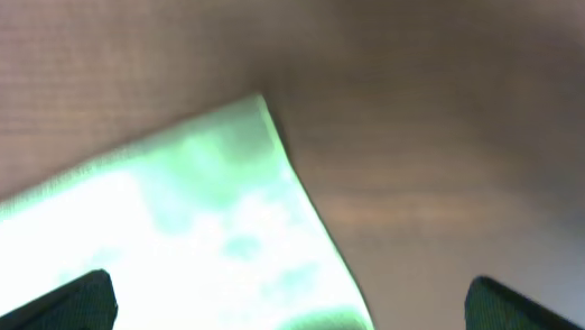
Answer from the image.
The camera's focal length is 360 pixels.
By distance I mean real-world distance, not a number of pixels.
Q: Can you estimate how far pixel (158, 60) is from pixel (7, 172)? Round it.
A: Approximately 10 centimetres
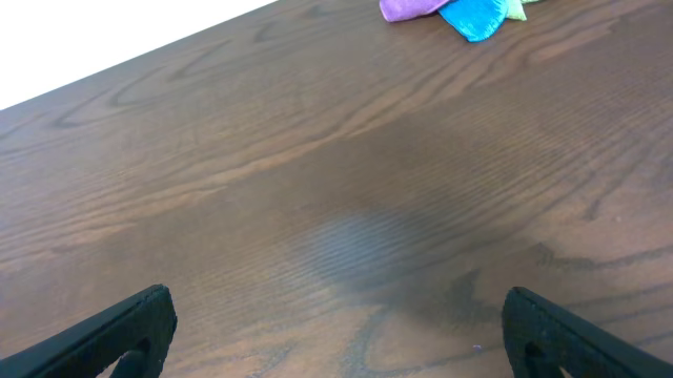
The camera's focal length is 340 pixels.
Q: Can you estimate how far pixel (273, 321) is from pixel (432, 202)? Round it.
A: Approximately 17 centimetres
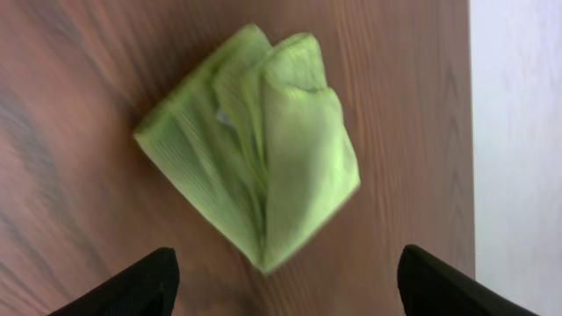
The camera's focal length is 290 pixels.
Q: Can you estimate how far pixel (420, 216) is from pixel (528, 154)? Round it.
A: Approximately 29 centimetres
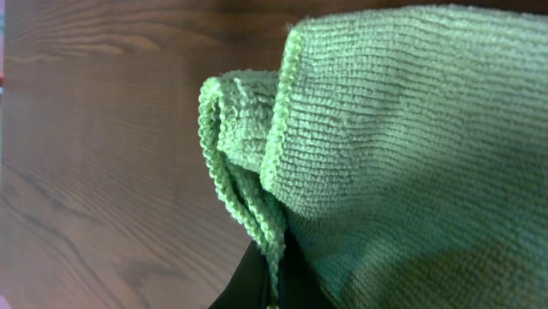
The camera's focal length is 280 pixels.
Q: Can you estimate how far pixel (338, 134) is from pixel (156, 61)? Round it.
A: Approximately 23 centimetres
